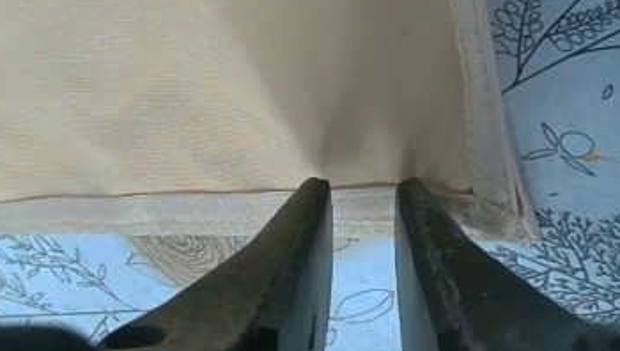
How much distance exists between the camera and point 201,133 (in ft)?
0.554

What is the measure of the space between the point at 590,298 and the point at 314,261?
64mm

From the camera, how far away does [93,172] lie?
19.7 centimetres

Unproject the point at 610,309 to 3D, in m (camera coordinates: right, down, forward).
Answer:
(0.059, 0.026, 0.150)

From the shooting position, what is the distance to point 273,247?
10.8cm

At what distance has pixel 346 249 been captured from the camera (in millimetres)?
173

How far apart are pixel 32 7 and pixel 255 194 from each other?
6.3 cm

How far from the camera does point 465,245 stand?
0.349 feet

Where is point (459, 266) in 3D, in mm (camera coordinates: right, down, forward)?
(19, 11, 98)

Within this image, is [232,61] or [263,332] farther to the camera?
[232,61]

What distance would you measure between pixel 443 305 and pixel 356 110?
2.56 inches

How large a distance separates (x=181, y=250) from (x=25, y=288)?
0.077m

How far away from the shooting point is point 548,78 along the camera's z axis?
0.123m

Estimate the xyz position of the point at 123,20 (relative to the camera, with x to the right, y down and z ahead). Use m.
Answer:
(-0.038, -0.032, 0.158)

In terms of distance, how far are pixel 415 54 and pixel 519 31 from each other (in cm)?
1.9

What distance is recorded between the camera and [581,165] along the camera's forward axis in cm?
13.1

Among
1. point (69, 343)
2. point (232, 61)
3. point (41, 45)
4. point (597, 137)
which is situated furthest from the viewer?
point (41, 45)

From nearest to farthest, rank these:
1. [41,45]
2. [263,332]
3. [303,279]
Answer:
[263,332], [303,279], [41,45]

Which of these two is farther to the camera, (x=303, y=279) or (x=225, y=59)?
(x=225, y=59)

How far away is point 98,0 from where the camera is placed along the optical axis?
0.157 meters

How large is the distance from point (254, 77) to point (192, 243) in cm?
6.1

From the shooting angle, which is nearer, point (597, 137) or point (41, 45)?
point (597, 137)

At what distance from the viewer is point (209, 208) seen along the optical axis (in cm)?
18.5
